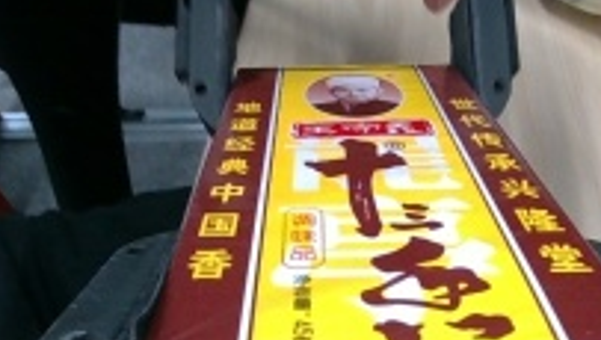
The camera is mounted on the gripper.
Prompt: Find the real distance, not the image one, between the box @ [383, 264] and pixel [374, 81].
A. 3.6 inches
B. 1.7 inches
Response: A

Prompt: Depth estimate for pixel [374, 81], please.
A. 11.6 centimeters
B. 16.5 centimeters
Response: B

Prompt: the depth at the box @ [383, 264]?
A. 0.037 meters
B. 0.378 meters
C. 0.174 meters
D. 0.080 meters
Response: D

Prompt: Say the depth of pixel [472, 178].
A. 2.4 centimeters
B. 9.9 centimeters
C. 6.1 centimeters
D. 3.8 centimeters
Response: B

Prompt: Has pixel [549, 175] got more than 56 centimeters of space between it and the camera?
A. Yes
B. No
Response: B

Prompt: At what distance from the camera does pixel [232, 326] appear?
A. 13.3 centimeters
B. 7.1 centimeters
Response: B

